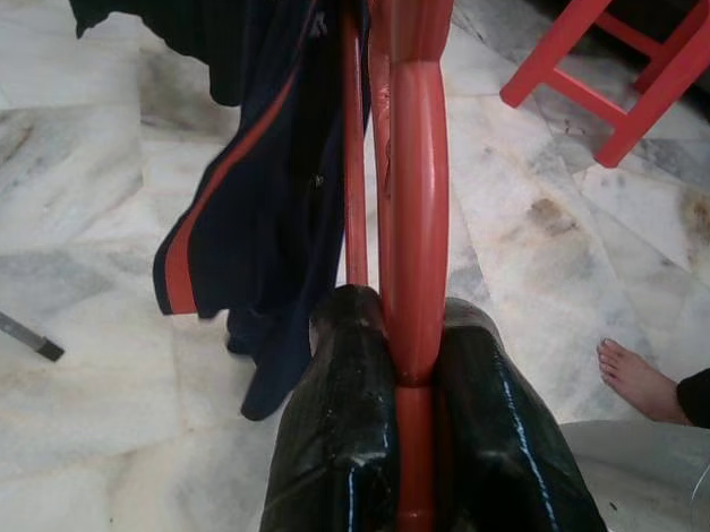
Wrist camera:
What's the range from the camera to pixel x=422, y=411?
It's 0.068 metres away.
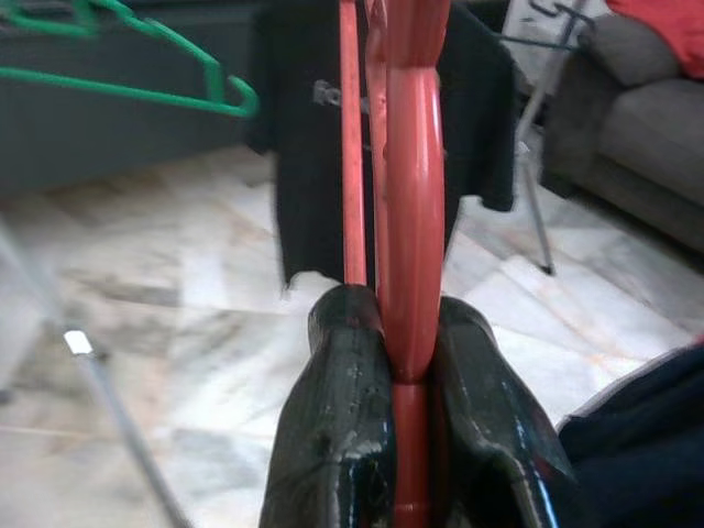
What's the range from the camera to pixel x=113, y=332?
It's 1.020 metres away.
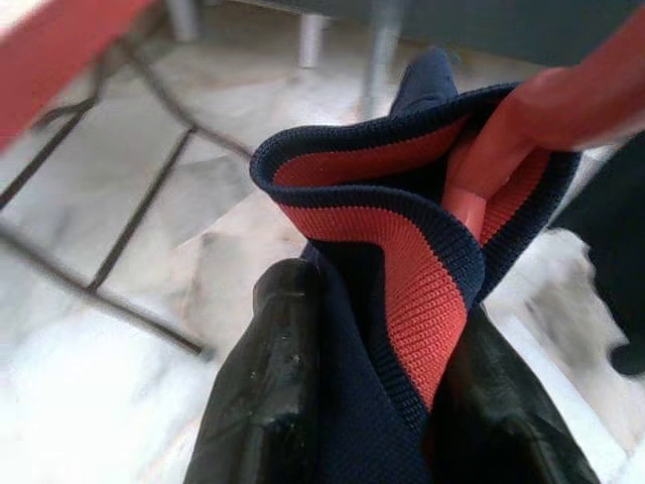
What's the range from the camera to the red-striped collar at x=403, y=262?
It's 0.065 metres away.
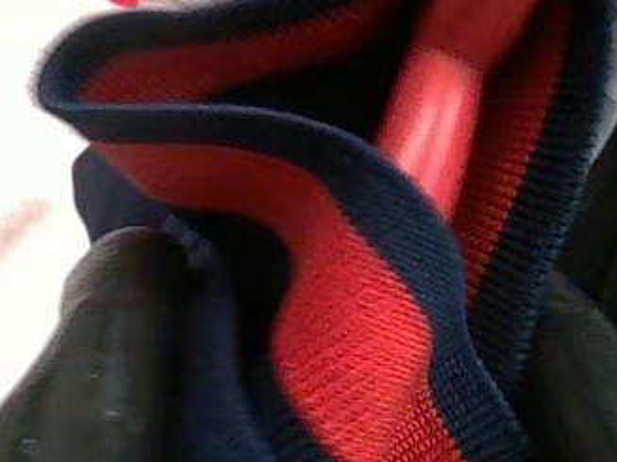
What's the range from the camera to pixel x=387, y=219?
It's 0.063 metres away.
